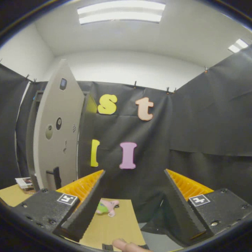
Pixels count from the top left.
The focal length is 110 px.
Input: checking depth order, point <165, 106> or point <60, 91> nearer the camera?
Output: point <60, 91>
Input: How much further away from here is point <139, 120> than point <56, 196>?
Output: around 1098 mm
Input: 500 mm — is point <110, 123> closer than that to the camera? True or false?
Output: false
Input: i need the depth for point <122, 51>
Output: around 1927 mm
